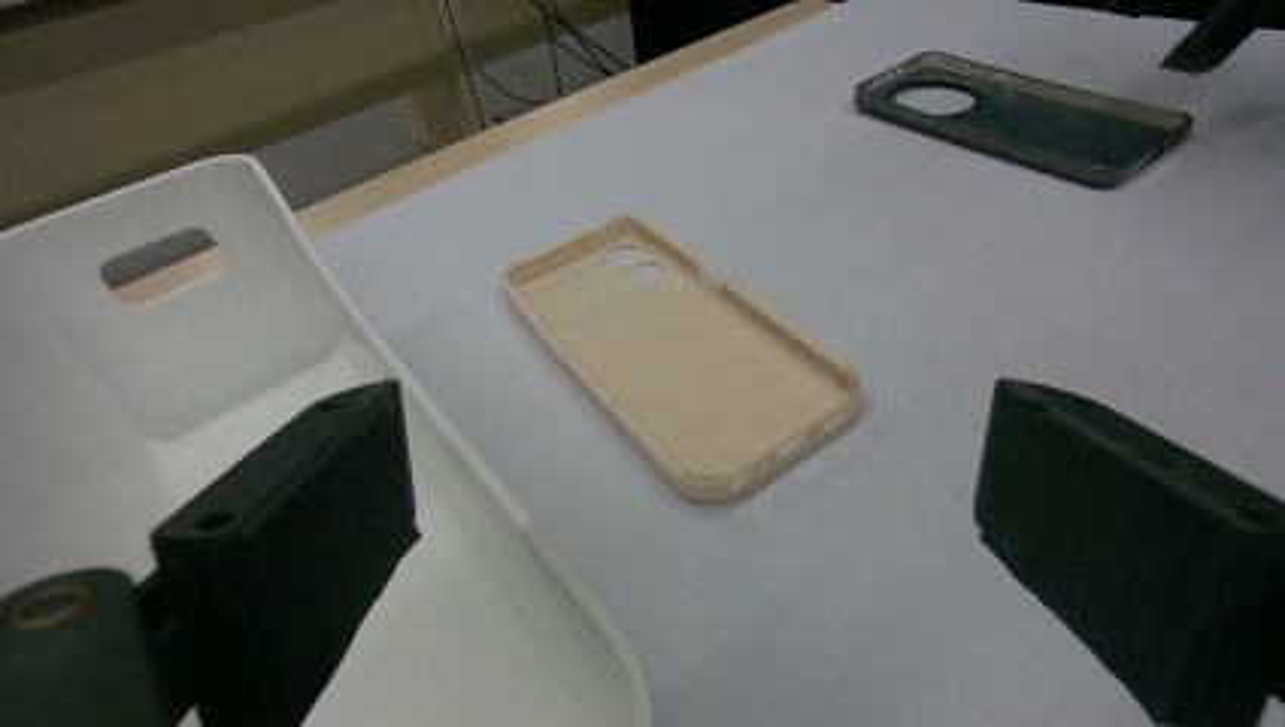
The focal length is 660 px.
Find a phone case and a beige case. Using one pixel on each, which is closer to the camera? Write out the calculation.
Phone case: at (1083, 134), depth: about 35.9 cm
Beige case: at (719, 389), depth: about 25.7 cm
Compare the depths: 25.7 < 35.9
Answer: beige case
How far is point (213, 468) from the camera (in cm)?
25.9
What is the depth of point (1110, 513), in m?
0.073
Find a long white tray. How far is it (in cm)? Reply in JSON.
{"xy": [150, 386], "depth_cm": 27.0}
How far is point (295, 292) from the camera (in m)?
0.281
